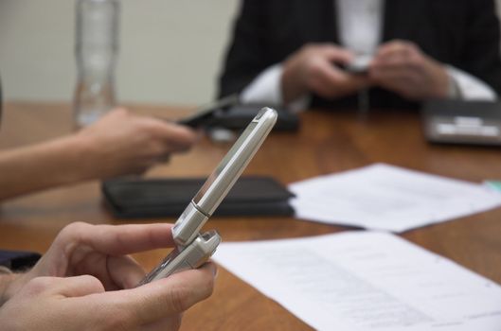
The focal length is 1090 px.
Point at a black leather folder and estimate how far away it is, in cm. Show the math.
Position in the image: (187, 189)
Opposite edges: (103, 195), (291, 197)
Span in pixels = sqrt((291 - 103)^2 + (197 - 195)^2) = 188 px
Actual span: about 29.0 cm
Depth = focal length * actual span / span in pixels = 1090 * 29.0 / 188 = 168.1 cm
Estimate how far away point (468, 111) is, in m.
2.278
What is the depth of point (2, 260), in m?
1.385
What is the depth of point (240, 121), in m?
2.238
